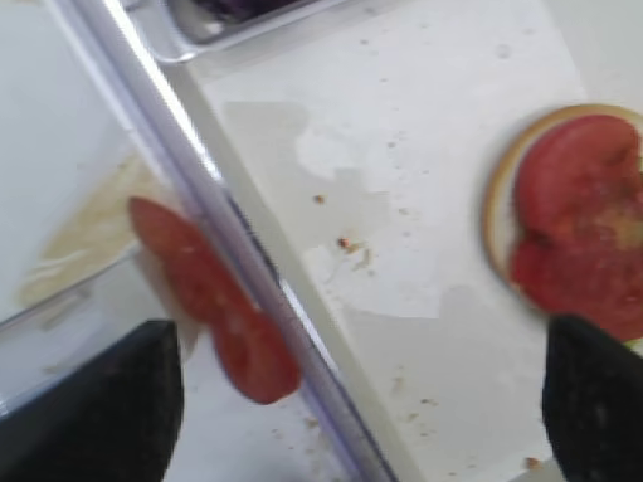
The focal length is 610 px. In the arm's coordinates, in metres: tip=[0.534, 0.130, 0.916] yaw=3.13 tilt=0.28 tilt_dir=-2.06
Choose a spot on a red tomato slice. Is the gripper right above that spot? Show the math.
Red tomato slice: at (256, 360)
Spot straight below the gripper: (317, 246)
Error right in the picture ≈ -0.025 m
Error up in the picture ≈ -0.033 m
Picture right, in the arm's axes = (cos(yaw), sin(yaw)) = (cos(3.13), sin(3.13)) = (-1.000, 0.012)
Picture up, in the arm's axes = (-sin(yaw), cos(yaw)) = (-0.012, -1.000)
Move = error right * picture right + error up * picture up = -0.025 * (-1.000, 0.012) + (-0.033) * (-0.012, -1.000) = (0.025, 0.033) m
New position = tip + move = (0.534, 0.130) + (0.025, 0.033) = (0.559, 0.163) m
Length of the move = sqrt(0.025^2 + 0.033^2) = 0.041 m
Lined up (within 0.02 m)? 0.041 >= 0.02, so no
